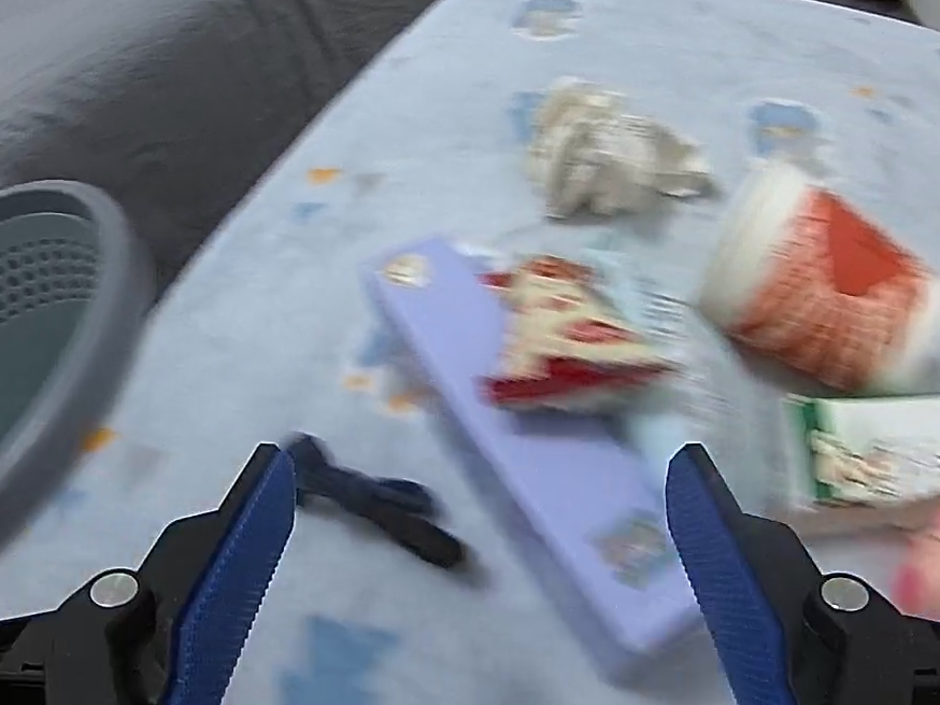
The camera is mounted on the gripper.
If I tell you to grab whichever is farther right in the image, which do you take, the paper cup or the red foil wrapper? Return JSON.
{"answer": "the paper cup"}
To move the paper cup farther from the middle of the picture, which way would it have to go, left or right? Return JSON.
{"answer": "right"}
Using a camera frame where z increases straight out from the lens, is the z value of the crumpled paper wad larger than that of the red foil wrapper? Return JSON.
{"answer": "yes"}
